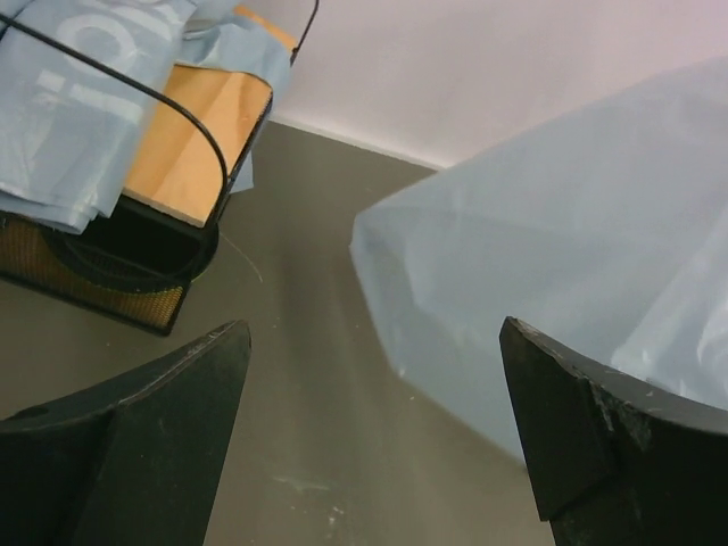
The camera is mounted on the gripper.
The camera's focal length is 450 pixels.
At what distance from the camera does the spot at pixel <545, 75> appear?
73.7 centimeters
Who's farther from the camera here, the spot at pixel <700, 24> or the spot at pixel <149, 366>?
the spot at pixel <700, 24>
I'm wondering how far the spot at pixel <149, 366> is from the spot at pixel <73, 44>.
24.8 centimeters
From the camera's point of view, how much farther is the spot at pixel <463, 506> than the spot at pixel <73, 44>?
22.7 centimeters
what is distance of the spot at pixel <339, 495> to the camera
41.9 centimeters
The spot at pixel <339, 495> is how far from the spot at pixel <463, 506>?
15.2 centimeters
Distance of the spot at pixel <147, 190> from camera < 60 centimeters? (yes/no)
yes
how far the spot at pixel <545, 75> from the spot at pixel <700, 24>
25.6 centimeters
